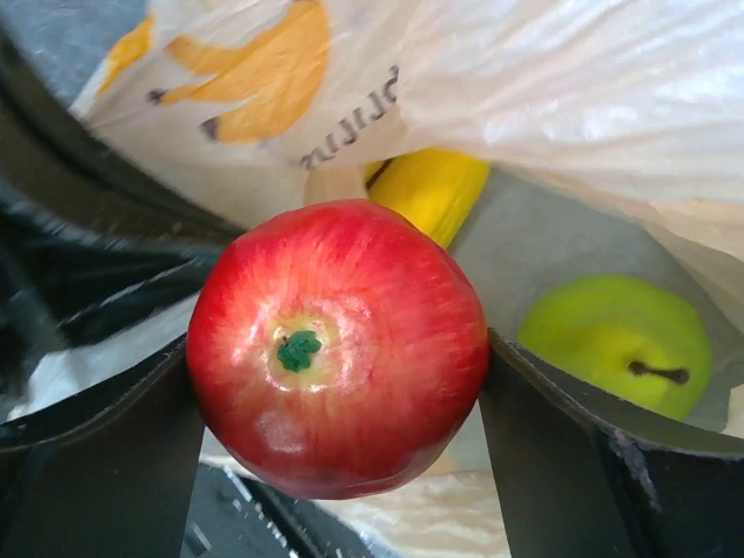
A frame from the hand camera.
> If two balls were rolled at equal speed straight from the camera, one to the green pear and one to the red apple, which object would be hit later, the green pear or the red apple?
The green pear.
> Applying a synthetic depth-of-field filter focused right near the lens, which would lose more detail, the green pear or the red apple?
The green pear.
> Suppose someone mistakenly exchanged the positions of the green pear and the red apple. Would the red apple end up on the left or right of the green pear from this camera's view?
Right.
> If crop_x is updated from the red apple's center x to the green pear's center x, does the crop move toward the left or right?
Right.
